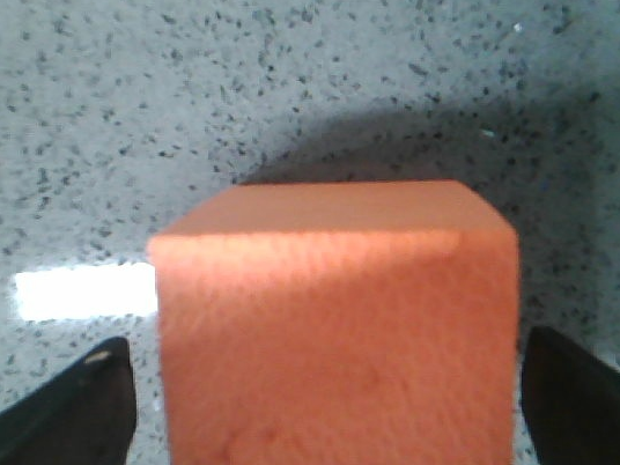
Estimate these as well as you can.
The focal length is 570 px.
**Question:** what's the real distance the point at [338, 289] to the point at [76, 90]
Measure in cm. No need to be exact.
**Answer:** 10 cm

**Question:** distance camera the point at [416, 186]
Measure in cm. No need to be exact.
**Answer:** 14 cm

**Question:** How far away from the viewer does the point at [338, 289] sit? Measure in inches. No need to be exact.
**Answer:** 4 in

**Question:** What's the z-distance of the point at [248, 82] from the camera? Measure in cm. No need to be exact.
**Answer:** 15 cm

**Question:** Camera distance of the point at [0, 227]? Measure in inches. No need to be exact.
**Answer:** 6 in

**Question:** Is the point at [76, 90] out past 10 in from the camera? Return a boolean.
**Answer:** false

